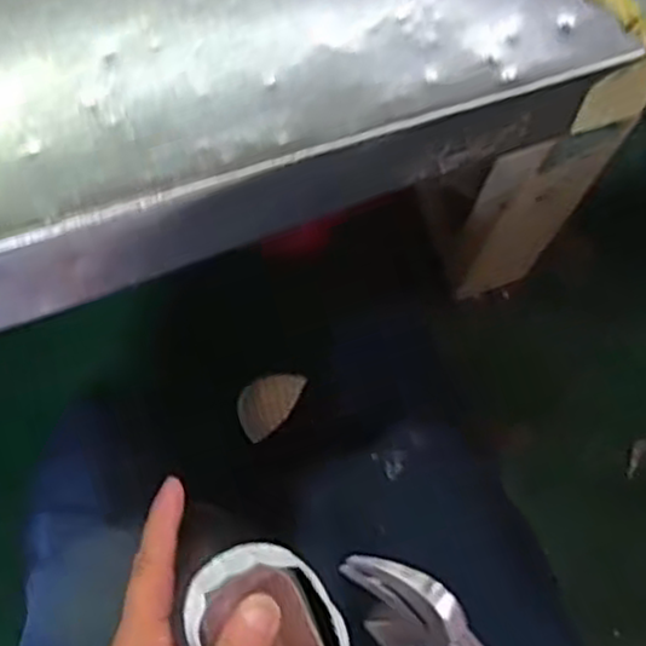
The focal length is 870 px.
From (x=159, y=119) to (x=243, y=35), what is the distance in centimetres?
6.3

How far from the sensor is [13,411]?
98.3 centimetres

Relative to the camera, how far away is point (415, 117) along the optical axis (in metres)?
0.447

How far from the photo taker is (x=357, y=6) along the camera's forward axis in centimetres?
47.1

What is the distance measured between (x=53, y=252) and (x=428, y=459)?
28.4cm

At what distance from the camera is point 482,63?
45.9 cm

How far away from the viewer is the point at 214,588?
0.380 meters

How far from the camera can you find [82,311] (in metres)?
0.956

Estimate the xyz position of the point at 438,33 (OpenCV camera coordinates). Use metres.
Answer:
(0.056, -0.146, 0.465)

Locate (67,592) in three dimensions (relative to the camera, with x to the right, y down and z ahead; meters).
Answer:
(-0.165, 0.173, 0.534)

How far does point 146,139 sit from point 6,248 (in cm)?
8.9

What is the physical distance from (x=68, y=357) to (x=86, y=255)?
0.585m

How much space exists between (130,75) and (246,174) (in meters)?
0.085

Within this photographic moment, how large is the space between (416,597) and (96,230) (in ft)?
0.731

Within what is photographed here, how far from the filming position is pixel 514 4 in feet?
1.558

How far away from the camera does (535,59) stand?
1.503 ft

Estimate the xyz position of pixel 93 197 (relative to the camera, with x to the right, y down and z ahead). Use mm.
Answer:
(-112, -60, 418)

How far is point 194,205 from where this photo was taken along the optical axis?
1.394 ft
